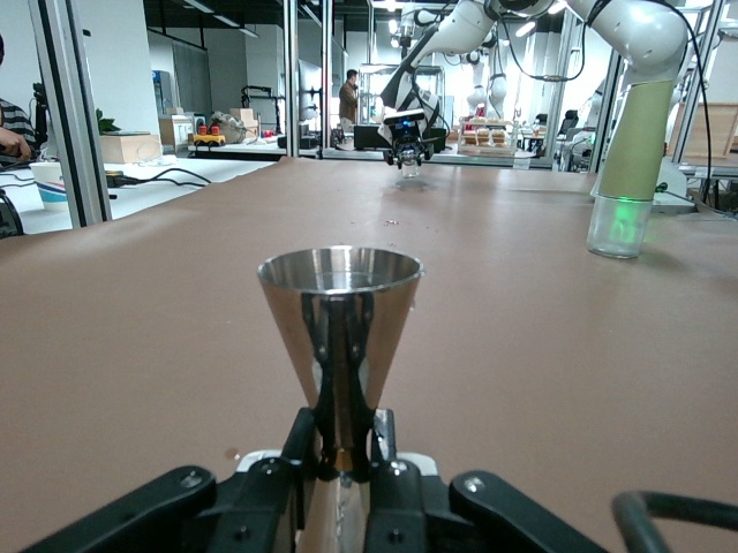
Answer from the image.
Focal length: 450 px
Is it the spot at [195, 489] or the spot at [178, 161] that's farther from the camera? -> the spot at [178, 161]
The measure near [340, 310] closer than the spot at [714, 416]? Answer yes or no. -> yes
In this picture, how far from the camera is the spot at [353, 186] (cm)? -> 119.5 centimeters
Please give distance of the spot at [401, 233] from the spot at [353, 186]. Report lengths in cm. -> 51.3 centimeters
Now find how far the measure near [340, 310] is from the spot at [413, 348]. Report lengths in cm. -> 26.2 centimeters
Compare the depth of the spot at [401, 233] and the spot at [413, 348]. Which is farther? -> the spot at [401, 233]
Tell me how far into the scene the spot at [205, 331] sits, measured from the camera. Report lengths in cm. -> 38.2 centimeters
